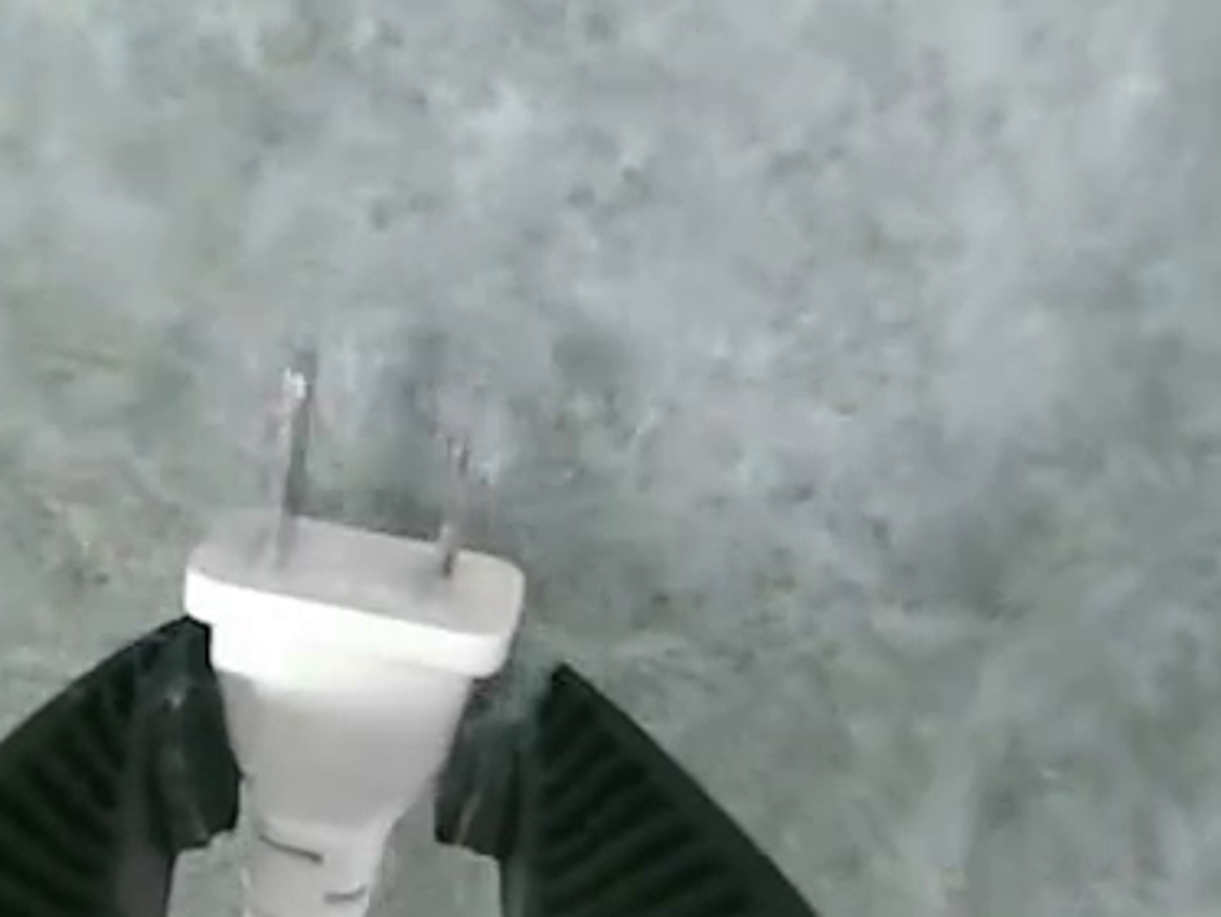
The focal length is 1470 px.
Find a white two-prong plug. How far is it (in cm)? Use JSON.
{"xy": [354, 641], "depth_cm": 10.9}
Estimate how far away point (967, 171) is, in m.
0.111
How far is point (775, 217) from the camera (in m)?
0.114
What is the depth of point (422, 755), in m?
0.112
